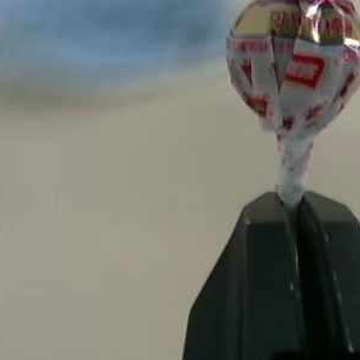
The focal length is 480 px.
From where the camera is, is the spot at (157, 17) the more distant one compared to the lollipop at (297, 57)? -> Yes
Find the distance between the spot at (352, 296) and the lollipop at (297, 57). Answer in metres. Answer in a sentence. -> The segment joining the spot at (352, 296) and the lollipop at (297, 57) has a length of 0.043 m.
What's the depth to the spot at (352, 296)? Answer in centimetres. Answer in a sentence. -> From where the picture was taken, the spot at (352, 296) is about 6.1 cm away.
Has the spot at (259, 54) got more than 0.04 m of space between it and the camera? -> Yes
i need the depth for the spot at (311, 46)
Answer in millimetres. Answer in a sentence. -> The spot at (311, 46) has a depth from the camera of 82 mm.
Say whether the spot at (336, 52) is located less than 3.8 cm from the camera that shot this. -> No
